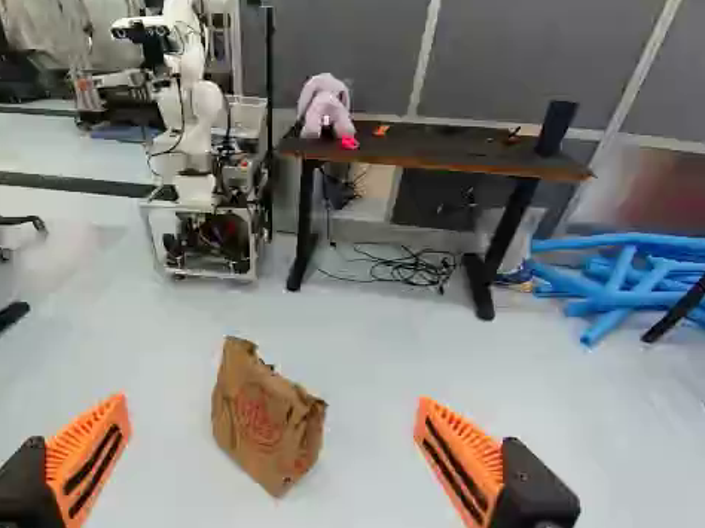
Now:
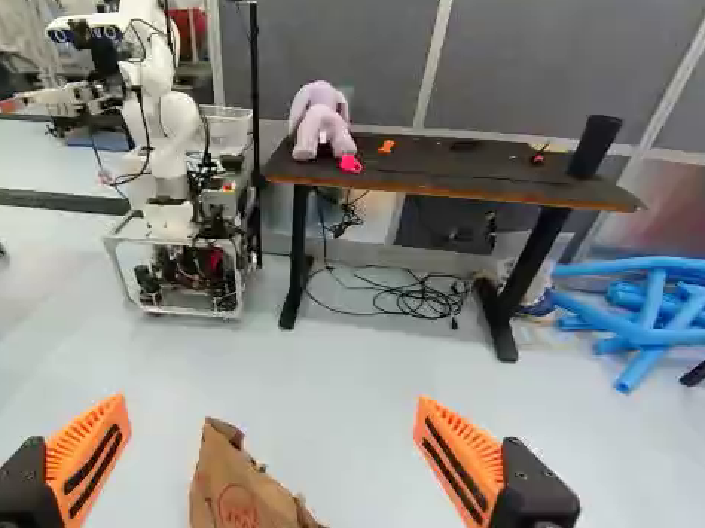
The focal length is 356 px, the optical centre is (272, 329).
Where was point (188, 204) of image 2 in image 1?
[211, 177]
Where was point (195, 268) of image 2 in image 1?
[215, 236]
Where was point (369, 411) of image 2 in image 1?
[361, 354]
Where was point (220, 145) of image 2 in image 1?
[239, 129]
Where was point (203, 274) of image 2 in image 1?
[221, 241]
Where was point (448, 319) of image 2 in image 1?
[436, 286]
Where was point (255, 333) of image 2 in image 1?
[266, 294]
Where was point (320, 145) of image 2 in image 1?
[324, 126]
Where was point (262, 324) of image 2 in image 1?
[272, 287]
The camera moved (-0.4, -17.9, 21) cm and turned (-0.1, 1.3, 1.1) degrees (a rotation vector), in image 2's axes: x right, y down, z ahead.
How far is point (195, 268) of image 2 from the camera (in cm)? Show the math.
Match in image 1: (215, 236)
Lens distortion: small
Corrected for the turn = (215, 236) rotated by (0.1, -1.3, -1.1) degrees = (205, 236)
Shift in y = 236 - 268 = -32 px
Pixels from centre = 236 - 329 = -93 px
Depth = (focal length * move down - pixels from centre * move ahead) / shift = (356 * (-17.9) - (-93) * 21) / (-32) = (-6372.4 - (-1953)) / (-32) = -4419.4 / (-32) = 138.1 cm
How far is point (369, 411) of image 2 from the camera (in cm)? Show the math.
Match in image 1: (361, 354)
Lens distortion: small
Corrected for the turn = (361, 354) rotated by (0.1, -1.3, -1.1) degrees = (353, 352)
Shift in y = 352 - 411 = -59 px
Pixels from centre = 352 - 329 = 23 px
Depth = (focal length * move down - pixels from centre * move ahead) / shift = (356 * (-17.9) - 23 * 21) / (-59) = (-6372.4 - 483) / (-59) = -6855.4 / (-59) = 116.2 cm
